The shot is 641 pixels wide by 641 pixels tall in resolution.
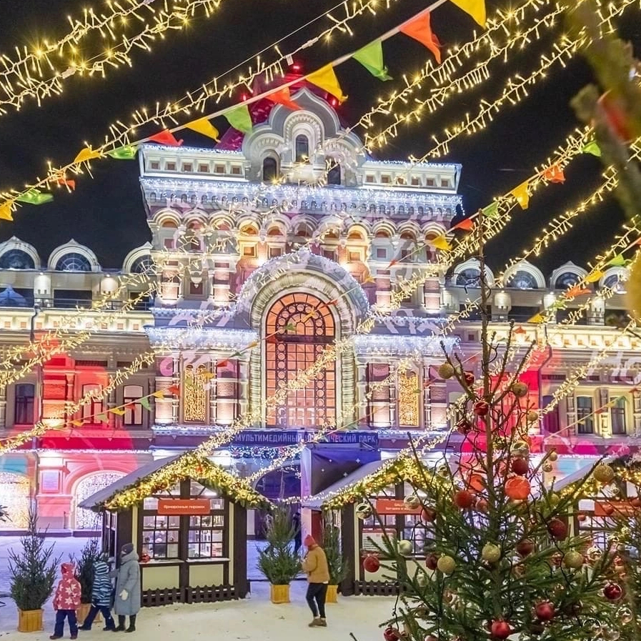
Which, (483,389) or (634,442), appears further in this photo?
(634,442)

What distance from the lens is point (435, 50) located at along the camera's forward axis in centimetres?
778

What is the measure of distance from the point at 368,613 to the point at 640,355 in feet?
80.6

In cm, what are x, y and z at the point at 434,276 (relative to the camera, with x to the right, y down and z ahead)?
(471, -184, 3141)

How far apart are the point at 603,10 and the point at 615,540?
6214 mm

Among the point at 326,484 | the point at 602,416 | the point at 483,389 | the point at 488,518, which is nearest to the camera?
the point at 488,518

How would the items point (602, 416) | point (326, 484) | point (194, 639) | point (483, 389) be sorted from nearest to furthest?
point (483, 389)
point (194, 639)
point (326, 484)
point (602, 416)

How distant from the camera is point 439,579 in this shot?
183 inches

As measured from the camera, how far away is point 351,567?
1661 cm

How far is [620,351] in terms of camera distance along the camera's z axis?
34.7 metres

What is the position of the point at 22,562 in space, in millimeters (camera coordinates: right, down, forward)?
(-5205, 4231, 12882)

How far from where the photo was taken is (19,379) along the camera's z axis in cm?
3052

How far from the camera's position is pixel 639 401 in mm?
34368

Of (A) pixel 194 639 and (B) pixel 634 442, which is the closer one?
(A) pixel 194 639

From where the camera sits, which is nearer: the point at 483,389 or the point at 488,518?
the point at 488,518

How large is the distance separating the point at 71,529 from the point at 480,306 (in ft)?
85.5

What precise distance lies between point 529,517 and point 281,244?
2657cm

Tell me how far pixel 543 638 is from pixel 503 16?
7.02m

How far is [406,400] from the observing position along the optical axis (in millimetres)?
30468

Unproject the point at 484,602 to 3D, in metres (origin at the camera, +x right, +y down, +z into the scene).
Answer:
(0.97, 1.67, 4.47)

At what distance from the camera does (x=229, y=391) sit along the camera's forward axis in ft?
96.0

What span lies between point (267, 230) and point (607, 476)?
26.6m

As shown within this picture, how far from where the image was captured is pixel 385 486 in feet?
53.6
